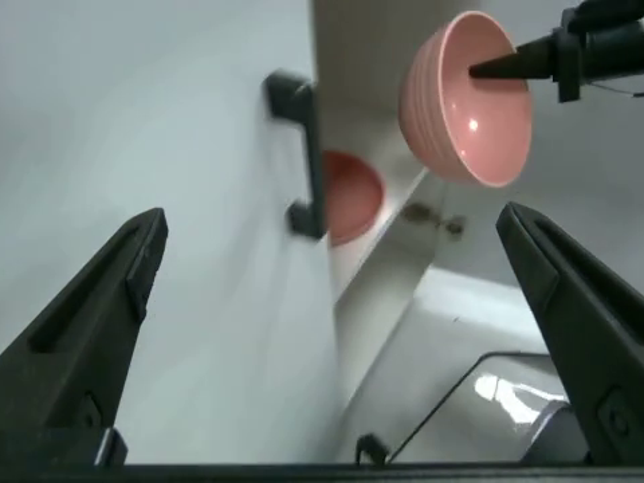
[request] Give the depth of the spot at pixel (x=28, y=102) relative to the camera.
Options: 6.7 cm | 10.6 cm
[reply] 10.6 cm
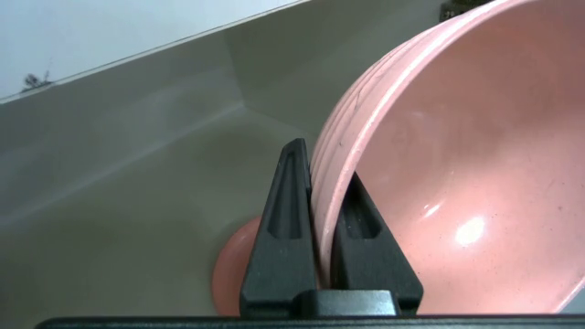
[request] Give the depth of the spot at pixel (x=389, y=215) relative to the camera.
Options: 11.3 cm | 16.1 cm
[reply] 16.1 cm
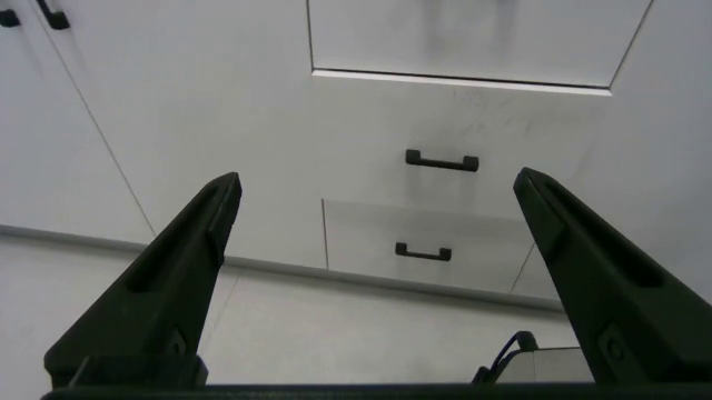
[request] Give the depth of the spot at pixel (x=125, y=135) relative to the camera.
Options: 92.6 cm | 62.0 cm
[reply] 62.0 cm
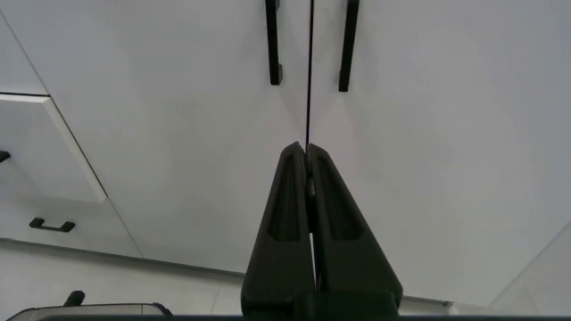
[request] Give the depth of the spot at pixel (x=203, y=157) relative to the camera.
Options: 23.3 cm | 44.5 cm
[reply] 44.5 cm
